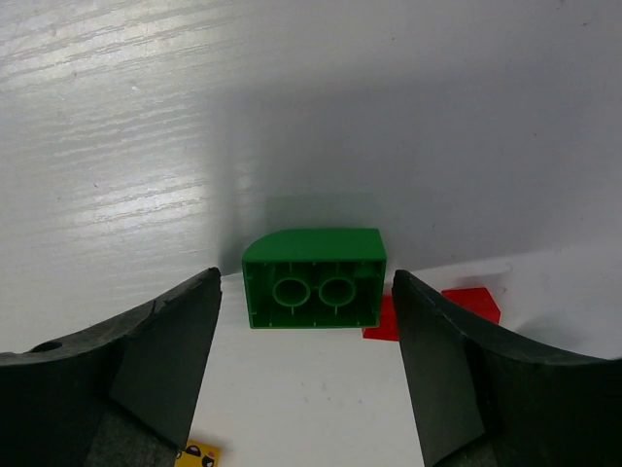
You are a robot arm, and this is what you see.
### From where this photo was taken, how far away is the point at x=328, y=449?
8.7 inches.

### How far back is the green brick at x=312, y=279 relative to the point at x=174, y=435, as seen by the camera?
1.0 inches.

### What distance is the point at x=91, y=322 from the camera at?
6.5 inches.

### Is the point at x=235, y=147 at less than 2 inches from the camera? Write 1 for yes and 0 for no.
0

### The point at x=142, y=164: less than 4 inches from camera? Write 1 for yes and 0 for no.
0

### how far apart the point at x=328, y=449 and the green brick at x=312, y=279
5.6 inches.

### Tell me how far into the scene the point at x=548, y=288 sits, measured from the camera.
6.4 inches.

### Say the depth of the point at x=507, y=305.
6.6 inches.

